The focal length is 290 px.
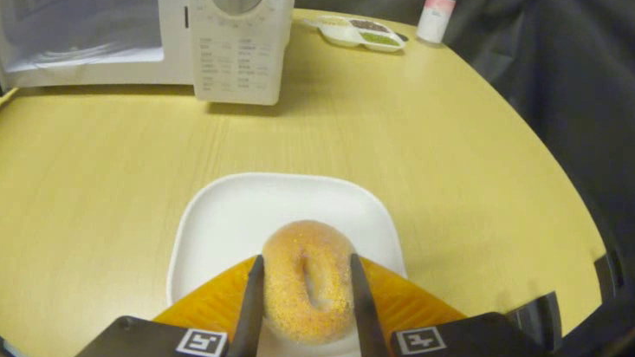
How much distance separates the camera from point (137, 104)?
9.93 inches

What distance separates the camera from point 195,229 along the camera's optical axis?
174mm

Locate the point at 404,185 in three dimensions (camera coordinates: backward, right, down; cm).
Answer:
(-23.3, 7.6, 0.9)

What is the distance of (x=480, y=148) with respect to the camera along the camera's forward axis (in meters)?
0.287

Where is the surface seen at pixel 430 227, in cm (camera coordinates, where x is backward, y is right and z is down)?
(-20.7, 9.0, 4.6)

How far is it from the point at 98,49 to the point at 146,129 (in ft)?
0.481

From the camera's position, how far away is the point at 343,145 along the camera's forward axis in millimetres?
255

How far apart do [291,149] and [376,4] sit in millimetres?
569

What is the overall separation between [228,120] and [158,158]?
0.263ft

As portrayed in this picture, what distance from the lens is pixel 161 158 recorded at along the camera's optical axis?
0.697 feet

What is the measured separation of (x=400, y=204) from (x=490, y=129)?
217 mm

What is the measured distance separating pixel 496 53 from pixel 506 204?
2.379 feet

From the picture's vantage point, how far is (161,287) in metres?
0.146

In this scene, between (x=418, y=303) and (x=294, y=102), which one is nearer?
(x=418, y=303)

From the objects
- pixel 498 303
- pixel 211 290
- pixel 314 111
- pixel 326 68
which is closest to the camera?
pixel 211 290

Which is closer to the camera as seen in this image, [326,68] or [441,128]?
[441,128]

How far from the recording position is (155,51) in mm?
239

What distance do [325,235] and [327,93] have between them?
0.721 feet

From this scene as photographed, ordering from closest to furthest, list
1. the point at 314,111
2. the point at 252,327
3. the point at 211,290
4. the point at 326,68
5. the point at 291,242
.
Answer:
the point at 252,327 → the point at 211,290 → the point at 291,242 → the point at 314,111 → the point at 326,68

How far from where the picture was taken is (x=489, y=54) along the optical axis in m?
0.663

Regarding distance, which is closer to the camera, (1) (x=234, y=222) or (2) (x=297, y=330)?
(2) (x=297, y=330)

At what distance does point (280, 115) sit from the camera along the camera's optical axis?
27.0 centimetres

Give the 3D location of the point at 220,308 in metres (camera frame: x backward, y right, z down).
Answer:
(-0.094, -0.037, 0.060)
